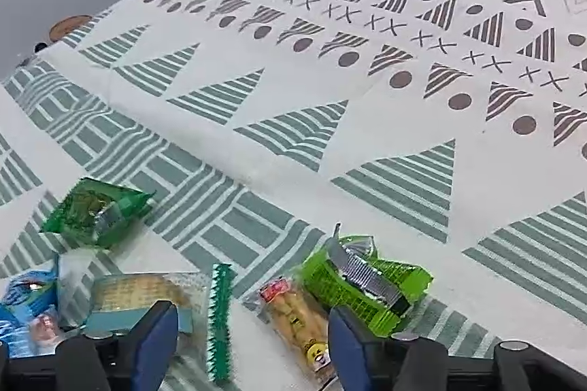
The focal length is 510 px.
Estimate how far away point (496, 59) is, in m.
0.330
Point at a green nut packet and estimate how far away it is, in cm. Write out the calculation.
Position in the image: (96, 213)
Edge pixels: (89, 244), (104, 182)
Span in the image = √((104 − 89)² + (244 − 182)²) = 64 px
Actual span ≈ 3.8 cm
Distance = focal length × actual span ÷ span in the image = 510 × 3.8 ÷ 64 = 30.3 cm
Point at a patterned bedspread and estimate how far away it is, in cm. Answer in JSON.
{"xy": [549, 124], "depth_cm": 27.0}
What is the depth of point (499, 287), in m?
0.205
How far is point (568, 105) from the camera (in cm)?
27.9
